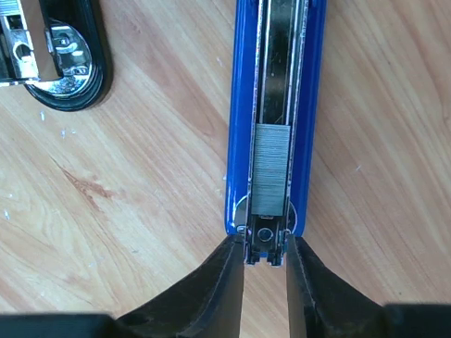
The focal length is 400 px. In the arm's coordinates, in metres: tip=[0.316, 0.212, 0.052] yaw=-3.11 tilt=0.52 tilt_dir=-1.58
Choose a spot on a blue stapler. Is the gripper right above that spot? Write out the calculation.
Blue stapler: at (281, 3)
Going straight down, the gripper lands at: (248, 245)
Offset right in the picture: about 0.013 m
Offset up in the picture: about 0.084 m
Picture right, in the arm's axes = (cos(yaw), sin(yaw)) = (cos(-3.11), sin(-3.11)) = (-1.000, -0.032)
Picture up, in the arm's axes = (-sin(yaw), cos(yaw)) = (0.032, -1.000)
Move = offset right * picture right + offset up * picture up = 0.013 * (-1.000, -0.032) + 0.084 * (0.032, -1.000) = (-0.010, -0.084) m
Target = tip + move = (0.316, 0.212) + (-0.010, -0.084) = (0.306, 0.128) m
Length of the move = sqrt((-0.010)^2 + (-0.084)^2) = 0.085 m
Lined up (within 0.02 m)? 0.085 >= 0.02, so no
